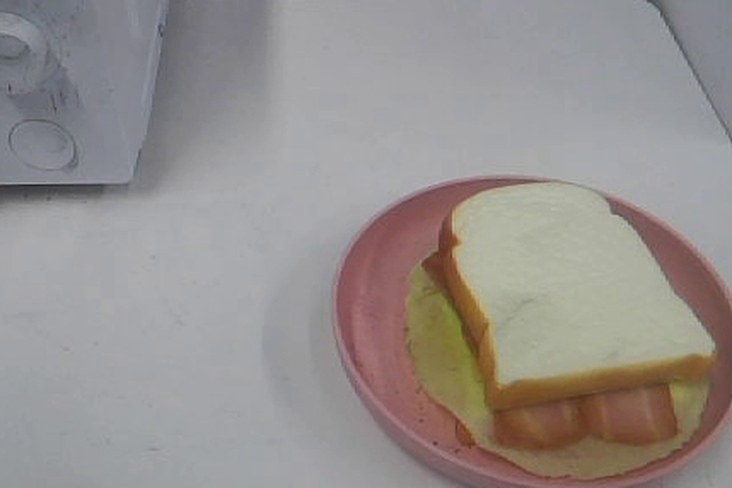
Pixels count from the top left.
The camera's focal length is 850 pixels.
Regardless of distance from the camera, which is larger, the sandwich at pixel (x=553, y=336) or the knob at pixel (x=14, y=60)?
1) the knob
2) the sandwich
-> 2) the sandwich
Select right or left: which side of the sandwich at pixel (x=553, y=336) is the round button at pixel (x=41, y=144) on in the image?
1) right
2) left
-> 2) left
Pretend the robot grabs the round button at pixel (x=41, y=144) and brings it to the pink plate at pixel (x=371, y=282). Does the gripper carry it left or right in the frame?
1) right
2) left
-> 1) right
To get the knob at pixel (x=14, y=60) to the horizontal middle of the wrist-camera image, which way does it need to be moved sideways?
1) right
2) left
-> 1) right
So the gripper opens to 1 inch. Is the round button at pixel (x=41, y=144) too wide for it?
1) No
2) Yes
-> 2) Yes
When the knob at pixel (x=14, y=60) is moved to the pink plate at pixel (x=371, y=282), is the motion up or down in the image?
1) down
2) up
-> 1) down
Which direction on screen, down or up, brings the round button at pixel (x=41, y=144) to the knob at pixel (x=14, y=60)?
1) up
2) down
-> 1) up
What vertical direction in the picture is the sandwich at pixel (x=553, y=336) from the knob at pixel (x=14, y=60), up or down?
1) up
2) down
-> 2) down
